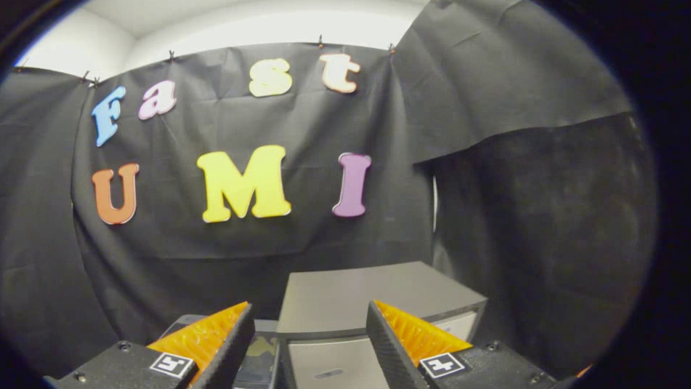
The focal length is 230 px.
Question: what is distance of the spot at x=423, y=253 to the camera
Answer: 0.920 m.

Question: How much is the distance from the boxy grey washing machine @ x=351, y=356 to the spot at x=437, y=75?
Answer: 0.974 m.

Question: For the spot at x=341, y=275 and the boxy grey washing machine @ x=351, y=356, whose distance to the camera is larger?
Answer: The spot at x=341, y=275.

